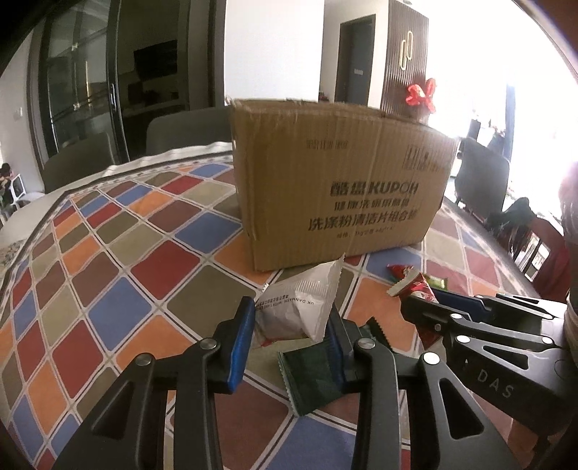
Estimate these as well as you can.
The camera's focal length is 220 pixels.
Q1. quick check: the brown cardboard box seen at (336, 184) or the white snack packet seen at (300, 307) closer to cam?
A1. The white snack packet

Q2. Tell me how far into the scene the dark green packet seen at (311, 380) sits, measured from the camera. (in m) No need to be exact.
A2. About 0.14 m

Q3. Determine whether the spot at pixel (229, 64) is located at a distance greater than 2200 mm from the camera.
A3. No

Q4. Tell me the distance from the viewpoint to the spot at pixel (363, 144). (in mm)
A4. About 151 mm

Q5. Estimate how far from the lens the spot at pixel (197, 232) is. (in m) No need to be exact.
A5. About 0.27 m

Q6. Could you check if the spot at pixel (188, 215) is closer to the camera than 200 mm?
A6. No

